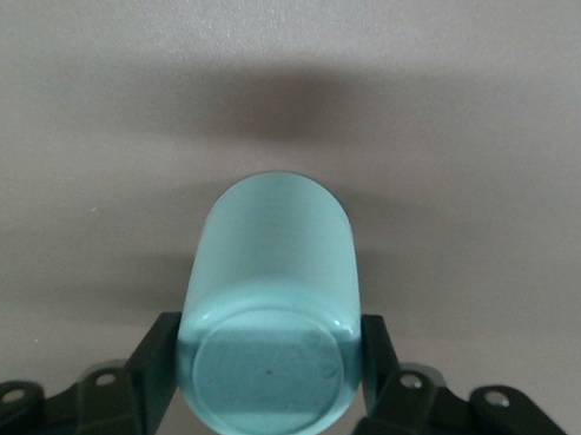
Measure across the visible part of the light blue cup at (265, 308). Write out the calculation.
Physical size ≈ 5.4 cm
Opposite edges: (183, 308), (360, 308)
Size in pixels = 360 - 183 = 177 px
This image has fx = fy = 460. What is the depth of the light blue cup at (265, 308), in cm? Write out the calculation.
Depth = focal length * physical size / size in pixels = 460 * 5.4 / 177 = 14.0 cm
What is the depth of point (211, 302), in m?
0.131
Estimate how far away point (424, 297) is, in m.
0.216
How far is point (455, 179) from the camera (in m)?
0.203
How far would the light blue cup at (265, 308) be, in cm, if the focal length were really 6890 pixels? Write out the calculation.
Depth = focal length * physical size / size in pixels = 6890 * 5.4 / 177 = 210.2 cm
